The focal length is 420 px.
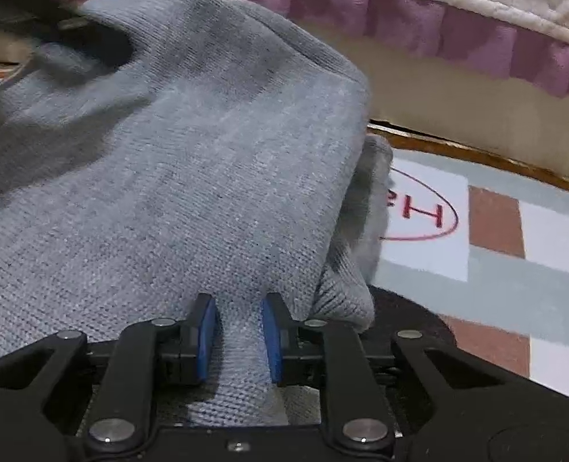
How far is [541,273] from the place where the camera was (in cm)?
25.8

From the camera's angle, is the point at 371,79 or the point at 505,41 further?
the point at 371,79

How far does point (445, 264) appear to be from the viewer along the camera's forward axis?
0.858ft

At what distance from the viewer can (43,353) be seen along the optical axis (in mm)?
79

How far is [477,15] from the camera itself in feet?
0.88

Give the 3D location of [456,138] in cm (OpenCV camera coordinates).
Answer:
(15.4, -8.0, 35.6)

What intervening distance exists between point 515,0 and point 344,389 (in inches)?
12.29

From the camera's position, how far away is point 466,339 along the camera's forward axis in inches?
8.77

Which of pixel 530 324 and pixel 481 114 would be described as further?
pixel 481 114

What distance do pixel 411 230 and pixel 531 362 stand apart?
0.12 metres

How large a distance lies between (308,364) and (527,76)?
30.9 centimetres

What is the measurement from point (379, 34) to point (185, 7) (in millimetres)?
167

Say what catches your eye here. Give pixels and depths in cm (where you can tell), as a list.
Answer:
- grey knit garment [157,168]
- checked rug [531,272]: 25.9 cm

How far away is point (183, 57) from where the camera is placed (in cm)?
19.8

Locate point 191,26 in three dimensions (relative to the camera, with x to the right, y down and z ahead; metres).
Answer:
(-0.046, -0.105, 0.199)

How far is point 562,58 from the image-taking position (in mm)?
263

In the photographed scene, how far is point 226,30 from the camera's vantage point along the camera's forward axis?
202mm

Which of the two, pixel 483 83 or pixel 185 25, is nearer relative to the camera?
pixel 185 25
